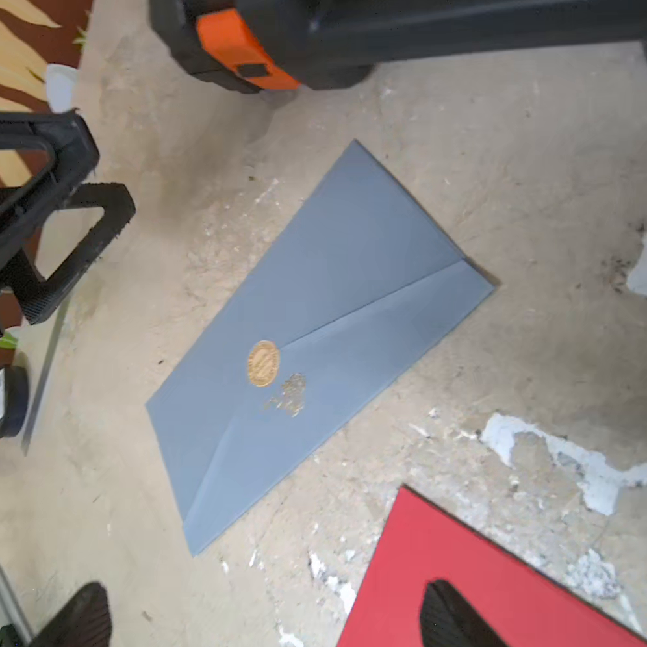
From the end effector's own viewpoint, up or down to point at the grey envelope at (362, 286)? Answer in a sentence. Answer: Seen from the hand camera, aiming at the grey envelope at (362, 286) calls for a shift up.
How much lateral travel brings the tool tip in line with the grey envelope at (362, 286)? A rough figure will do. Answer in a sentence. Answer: The arm's lateral step to align the jaws with the grey envelope at (362, 286) is 48 millimetres right.
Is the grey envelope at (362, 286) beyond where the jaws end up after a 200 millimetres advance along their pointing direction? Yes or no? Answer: no
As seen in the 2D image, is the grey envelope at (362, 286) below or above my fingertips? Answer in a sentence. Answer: The grey envelope at (362, 286) appears above the fingertips in the 2D image.
